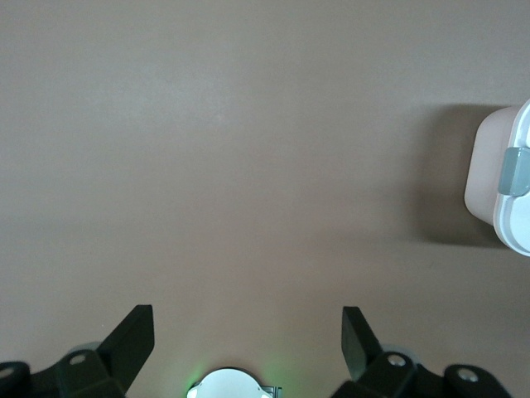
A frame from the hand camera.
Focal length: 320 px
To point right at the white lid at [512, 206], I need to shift 14 in to the right and 1 in up.
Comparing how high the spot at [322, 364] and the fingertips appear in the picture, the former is lower.
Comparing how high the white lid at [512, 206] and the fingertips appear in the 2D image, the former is higher.
